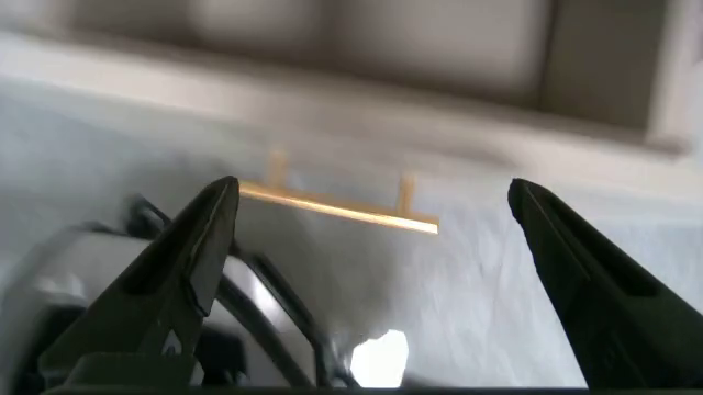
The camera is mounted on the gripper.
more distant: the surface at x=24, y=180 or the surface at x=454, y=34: The surface at x=24, y=180
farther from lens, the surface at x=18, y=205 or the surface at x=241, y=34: The surface at x=18, y=205
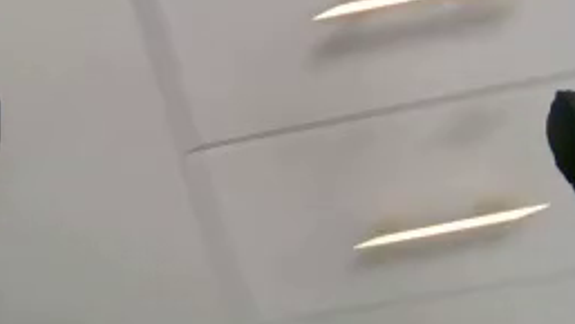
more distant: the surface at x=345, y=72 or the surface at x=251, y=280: The surface at x=251, y=280
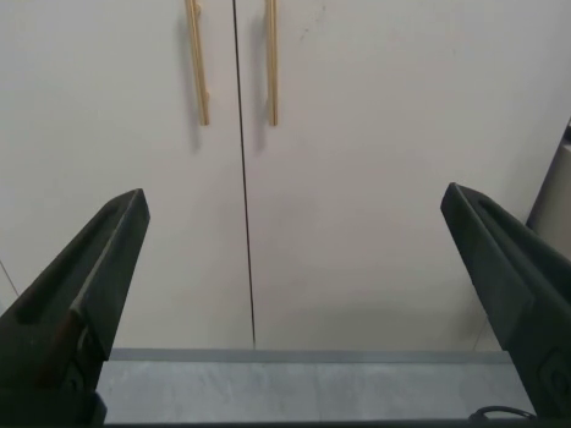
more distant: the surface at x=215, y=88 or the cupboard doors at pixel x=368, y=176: The cupboard doors at pixel x=368, y=176
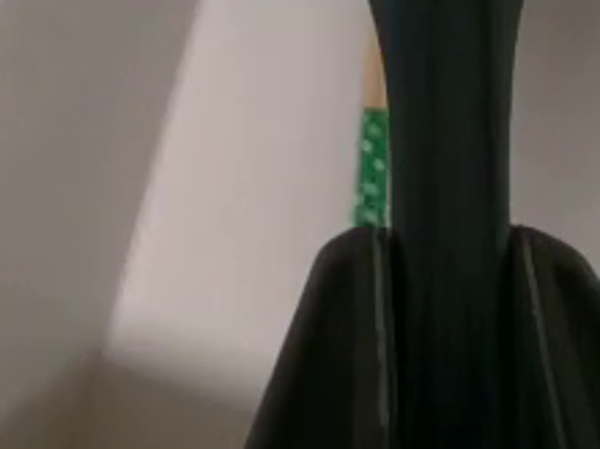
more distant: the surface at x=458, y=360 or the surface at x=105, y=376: The surface at x=105, y=376
